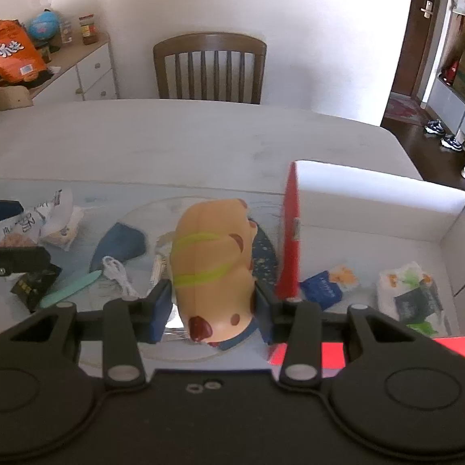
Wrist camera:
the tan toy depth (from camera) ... 12.9 cm
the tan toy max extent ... 6.8 cm
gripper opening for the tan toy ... 3.7 cm
